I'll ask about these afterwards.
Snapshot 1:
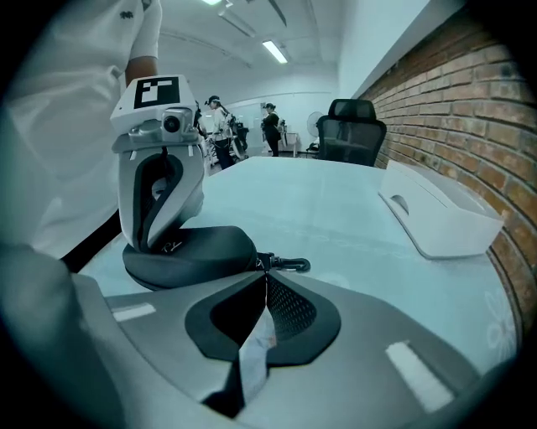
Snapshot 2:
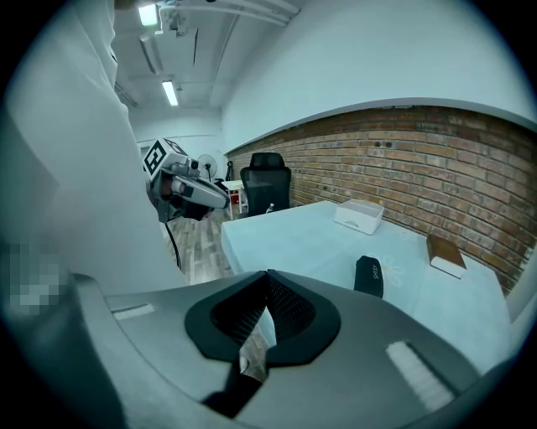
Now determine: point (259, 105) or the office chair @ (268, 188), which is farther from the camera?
In this photo, of point (259, 105) and the office chair @ (268, 188), the more distant one is point (259, 105).
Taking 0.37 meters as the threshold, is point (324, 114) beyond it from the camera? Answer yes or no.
Yes.
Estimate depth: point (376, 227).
From the viewpoint of this photo, point (376, 227) is 0.493 meters away.
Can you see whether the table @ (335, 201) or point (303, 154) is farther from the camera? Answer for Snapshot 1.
Of the pair the table @ (335, 201) and point (303, 154), the one farther out is point (303, 154).
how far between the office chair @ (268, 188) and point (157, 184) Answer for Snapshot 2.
The distance of the office chair @ (268, 188) from point (157, 184) is about 1.062 meters.
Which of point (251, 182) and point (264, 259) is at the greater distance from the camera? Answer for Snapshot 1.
Of point (251, 182) and point (264, 259), the one with the larger depth is point (251, 182).
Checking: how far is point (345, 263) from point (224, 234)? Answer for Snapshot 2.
A string stretched from point (345, 263) to point (224, 234) would measure 0.497 meters.
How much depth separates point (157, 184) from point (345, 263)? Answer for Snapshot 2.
Behind point (157, 184), at a greater camera distance, sits point (345, 263), by 0.165 meters.
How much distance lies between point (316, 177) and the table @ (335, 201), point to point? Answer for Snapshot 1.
A straight line from point (316, 177) to the table @ (335, 201) would be 0.133 meters long.
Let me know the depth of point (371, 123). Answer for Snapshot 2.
In camera coordinates, point (371, 123) has a depth of 0.563 meters.
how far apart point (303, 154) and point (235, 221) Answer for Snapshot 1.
The Euclidean distance from point (303, 154) to point (235, 221) measures 4.181 meters.
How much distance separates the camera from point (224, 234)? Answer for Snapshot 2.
The distance between the lens and point (224, 234) is 0.561 meters.
